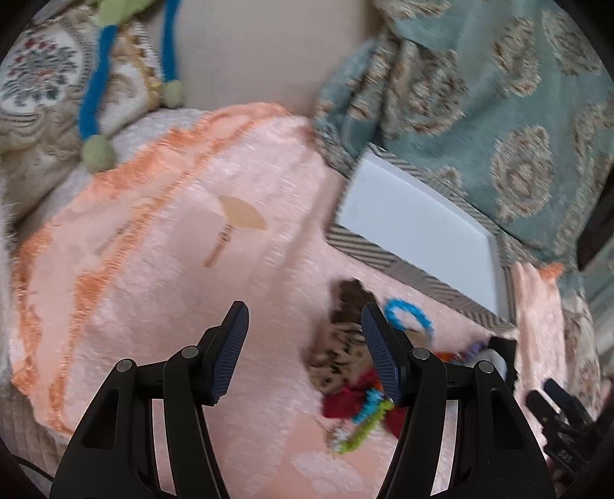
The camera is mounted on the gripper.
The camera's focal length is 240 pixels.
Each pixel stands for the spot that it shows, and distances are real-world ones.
Operator: Quick check: how far is the point at 394,124 from the point at 123,240?
Robot: 443mm
Operator: Is the point at 244,434 more than 80mm from where the picture was taken?
Robot: yes
Operator: How far apart are the point at 357,103 and the point at 176,359 in real space, point to point?
Robot: 412mm
Operator: The point at 349,143 to the point at 429,153, how far?
Robot: 165mm
